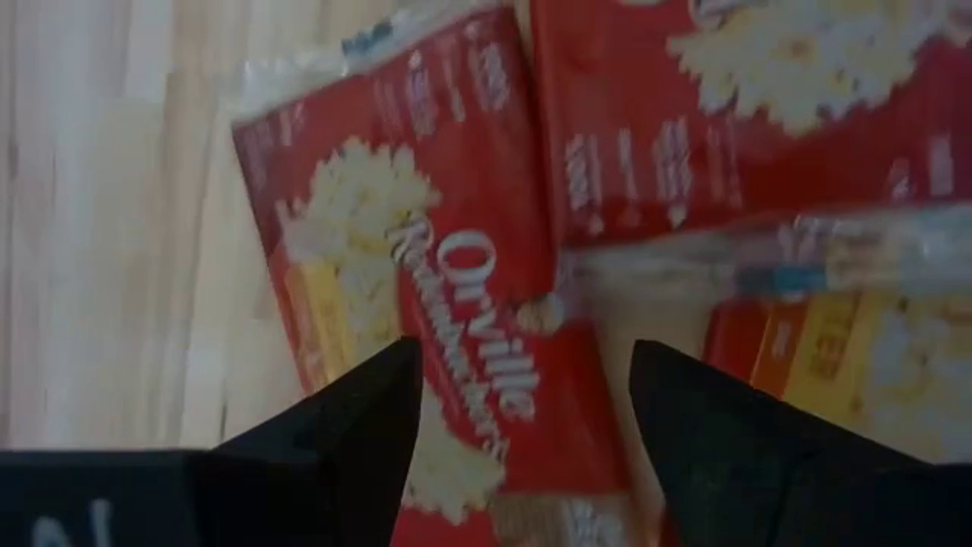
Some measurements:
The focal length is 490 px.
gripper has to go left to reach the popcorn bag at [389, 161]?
Yep.
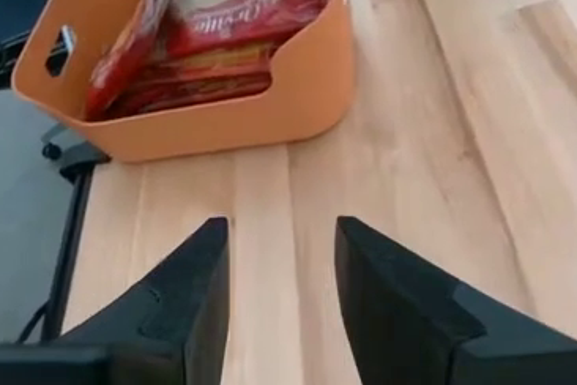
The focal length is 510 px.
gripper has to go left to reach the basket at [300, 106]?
Nope.
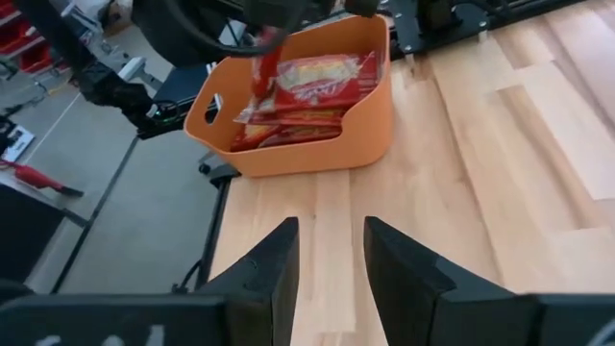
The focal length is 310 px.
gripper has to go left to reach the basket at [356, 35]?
Nope.
